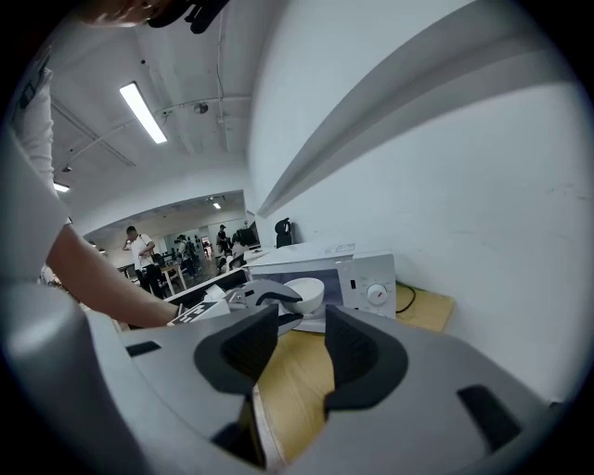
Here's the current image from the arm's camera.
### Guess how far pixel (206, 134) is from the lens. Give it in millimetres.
2233 millimetres.

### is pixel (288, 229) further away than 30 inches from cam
Yes.

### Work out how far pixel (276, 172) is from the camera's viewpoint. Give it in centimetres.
121.3 centimetres.

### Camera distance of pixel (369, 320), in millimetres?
76 millimetres.

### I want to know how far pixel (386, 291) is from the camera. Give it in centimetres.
25.3 centimetres.

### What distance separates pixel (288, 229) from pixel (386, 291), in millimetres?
1236 millimetres.

